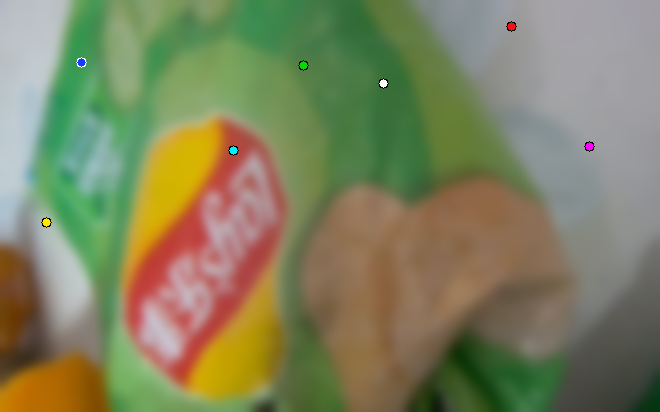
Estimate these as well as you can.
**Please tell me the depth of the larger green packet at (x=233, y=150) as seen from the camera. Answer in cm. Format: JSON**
{"estimate_cm": 9.4}

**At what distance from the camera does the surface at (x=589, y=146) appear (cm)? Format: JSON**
{"estimate_cm": 7.6}

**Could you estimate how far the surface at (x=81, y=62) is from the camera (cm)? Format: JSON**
{"estimate_cm": 14.6}

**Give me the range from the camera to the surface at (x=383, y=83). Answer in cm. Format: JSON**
{"estimate_cm": 7.2}

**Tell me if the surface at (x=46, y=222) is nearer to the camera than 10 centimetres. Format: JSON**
{"estimate": false}

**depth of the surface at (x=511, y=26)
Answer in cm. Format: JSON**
{"estimate_cm": 8.5}

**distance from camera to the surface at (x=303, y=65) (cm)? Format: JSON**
{"estimate_cm": 8.4}

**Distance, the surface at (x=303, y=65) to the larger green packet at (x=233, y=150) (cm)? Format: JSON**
{"estimate_cm": 2.7}

